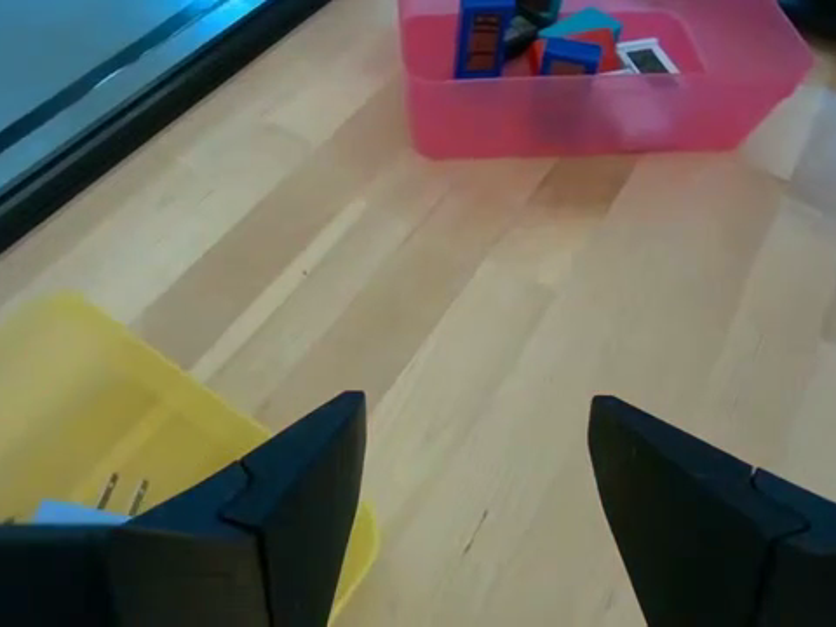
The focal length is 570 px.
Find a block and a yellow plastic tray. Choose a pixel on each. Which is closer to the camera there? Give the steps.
Block: at (570, 58), depth ≈ 34.6 cm
Yellow plastic tray: at (63, 408), depth ≈ 28.0 cm
Comparison: 28.0 < 34.6
Closer: yellow plastic tray
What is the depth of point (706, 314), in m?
0.325
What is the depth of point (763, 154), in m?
0.395
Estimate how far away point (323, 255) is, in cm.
33.7
